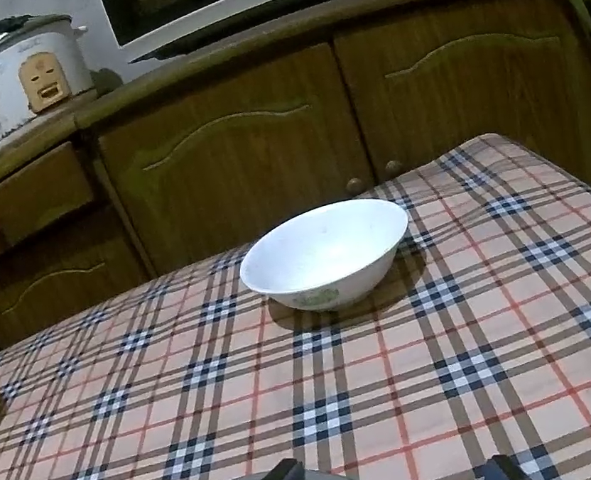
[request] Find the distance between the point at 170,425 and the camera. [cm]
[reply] approx. 38.9 cm
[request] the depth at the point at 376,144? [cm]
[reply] approx. 74.4 cm
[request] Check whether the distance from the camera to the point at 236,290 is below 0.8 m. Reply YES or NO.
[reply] YES
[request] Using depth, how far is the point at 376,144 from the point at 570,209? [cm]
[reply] approx. 35.2 cm
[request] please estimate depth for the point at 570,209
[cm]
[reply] approx. 43.6 cm
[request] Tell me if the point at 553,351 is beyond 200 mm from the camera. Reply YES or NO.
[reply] YES
